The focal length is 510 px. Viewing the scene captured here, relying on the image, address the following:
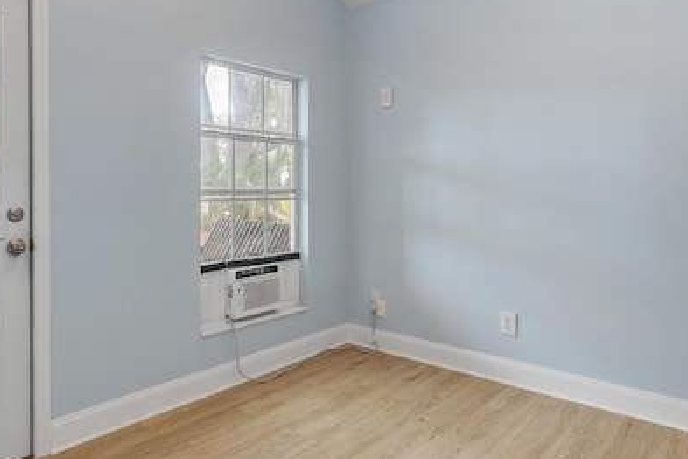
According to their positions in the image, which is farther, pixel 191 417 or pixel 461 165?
pixel 461 165

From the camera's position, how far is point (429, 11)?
10.8ft

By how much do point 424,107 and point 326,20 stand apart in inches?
37.1

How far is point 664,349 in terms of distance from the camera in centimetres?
276

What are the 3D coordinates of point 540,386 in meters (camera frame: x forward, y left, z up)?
(3.09, -1.07, -0.86)

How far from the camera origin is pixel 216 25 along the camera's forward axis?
2.70 m

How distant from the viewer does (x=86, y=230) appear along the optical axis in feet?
7.22

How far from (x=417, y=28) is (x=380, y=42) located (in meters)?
0.28

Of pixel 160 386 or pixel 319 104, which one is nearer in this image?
pixel 160 386

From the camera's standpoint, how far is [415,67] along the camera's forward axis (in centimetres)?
339

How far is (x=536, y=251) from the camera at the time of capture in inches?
120

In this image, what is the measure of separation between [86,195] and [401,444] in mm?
1802

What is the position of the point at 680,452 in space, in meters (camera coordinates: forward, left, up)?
(2.50, -1.44, -0.95)

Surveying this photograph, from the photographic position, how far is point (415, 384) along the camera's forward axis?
10.3 feet

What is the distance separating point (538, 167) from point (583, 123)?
32cm

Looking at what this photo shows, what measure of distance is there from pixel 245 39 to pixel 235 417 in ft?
6.79

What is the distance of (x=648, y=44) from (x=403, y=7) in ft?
4.75

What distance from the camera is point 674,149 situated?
8.64 feet

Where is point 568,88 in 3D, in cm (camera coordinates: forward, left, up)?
(288, -120, 78)

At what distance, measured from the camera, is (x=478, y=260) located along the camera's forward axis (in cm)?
326
